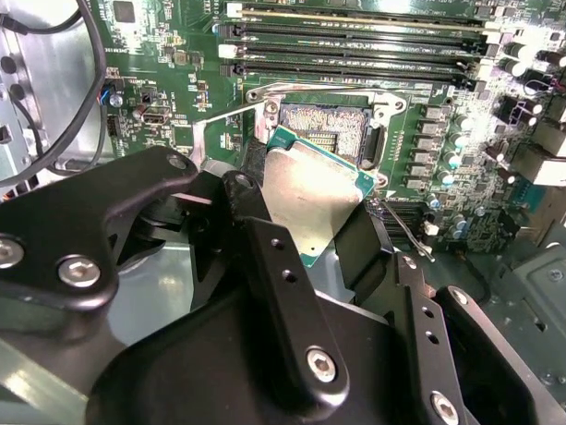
**Question:** Are the camera and the spot at column 174, row 274 less than 0.16 m apart? Yes or no?
**Answer:** No.

**Question:** So how far away from us is the spot at column 17, row 44 in this picture? Tell me briefly.
**Answer:** 0.224 m, roughly.

**Question:** Which is farther away in this picture, the spot at column 481, row 100 or the spot at column 399, row 205? Answer in a sentence.
**Answer:** The spot at column 399, row 205 sits farther back.

